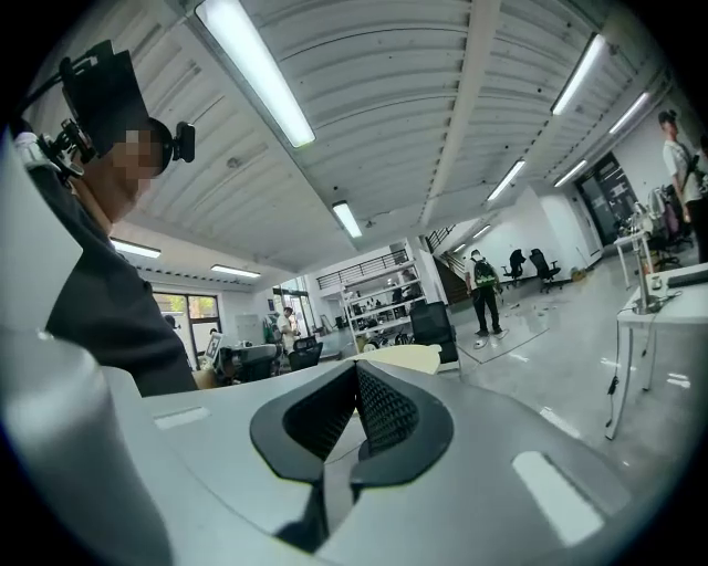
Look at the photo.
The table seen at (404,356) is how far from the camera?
1.14 metres
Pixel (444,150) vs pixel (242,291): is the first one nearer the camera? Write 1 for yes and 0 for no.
1
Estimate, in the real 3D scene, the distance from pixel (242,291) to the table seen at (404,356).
5.20 metres
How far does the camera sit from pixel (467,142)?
1.69 metres
